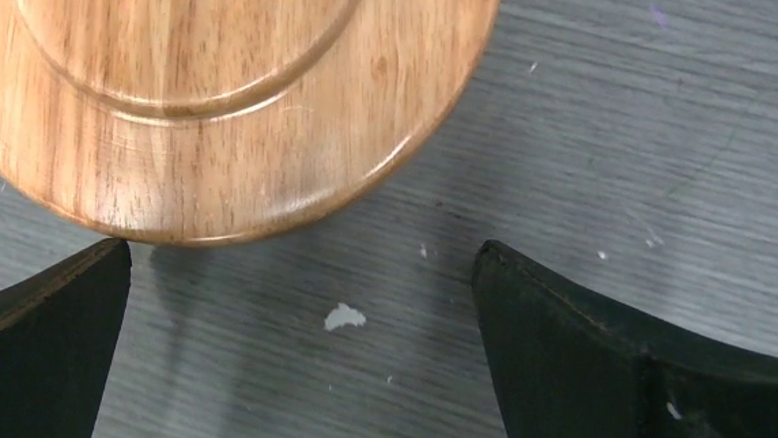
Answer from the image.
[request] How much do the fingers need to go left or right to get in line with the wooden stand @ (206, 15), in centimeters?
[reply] 1.9 centimeters to the left
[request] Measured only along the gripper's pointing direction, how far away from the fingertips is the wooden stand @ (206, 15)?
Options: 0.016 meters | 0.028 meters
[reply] 0.028 meters
